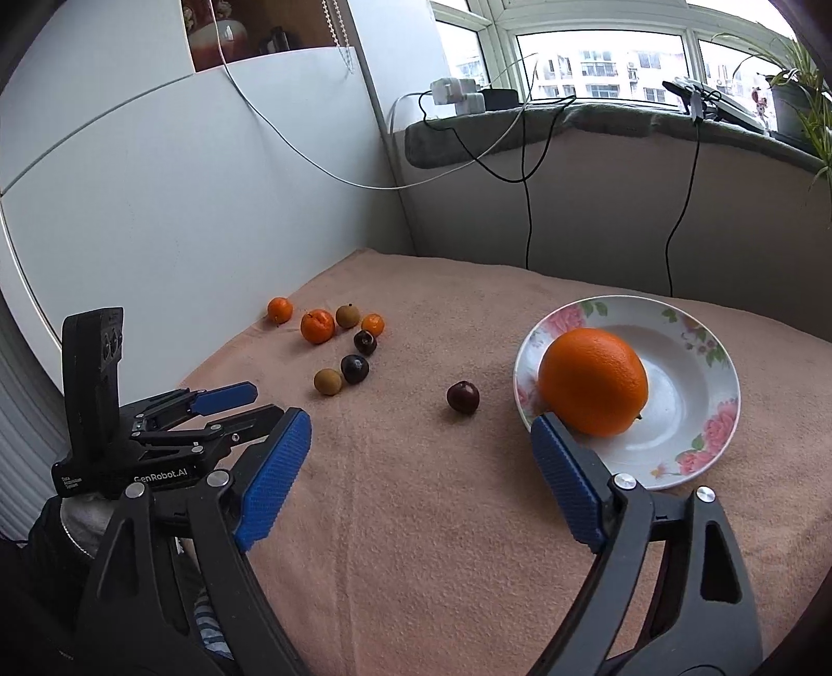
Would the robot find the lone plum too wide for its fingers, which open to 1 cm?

Yes

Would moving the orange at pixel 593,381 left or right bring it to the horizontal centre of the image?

Left

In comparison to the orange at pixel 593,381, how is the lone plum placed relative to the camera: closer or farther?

Farther

